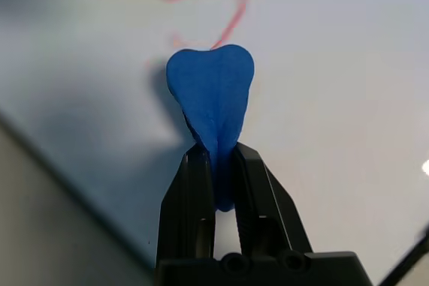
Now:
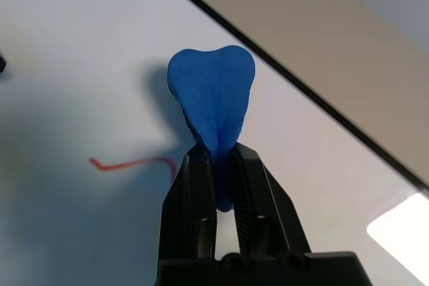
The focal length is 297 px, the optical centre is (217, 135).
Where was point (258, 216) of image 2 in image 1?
on the gripper
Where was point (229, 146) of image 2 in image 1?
on the gripper
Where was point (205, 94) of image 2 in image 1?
moved
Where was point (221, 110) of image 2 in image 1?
moved
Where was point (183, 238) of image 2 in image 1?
on the gripper
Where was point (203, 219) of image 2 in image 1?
on the gripper
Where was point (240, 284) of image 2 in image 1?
on the gripper
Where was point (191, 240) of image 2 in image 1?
on the gripper
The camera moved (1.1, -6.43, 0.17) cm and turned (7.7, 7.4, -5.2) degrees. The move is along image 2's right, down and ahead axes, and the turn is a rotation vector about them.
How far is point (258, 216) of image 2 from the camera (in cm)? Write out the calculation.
Same point in image 1: it moves with the camera, so can't triangulate
Depth ~ 8.6 cm
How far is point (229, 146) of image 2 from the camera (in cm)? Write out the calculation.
Same point in image 1: it moves with the camera, so can't triangulate
Depth ~ 12.8 cm
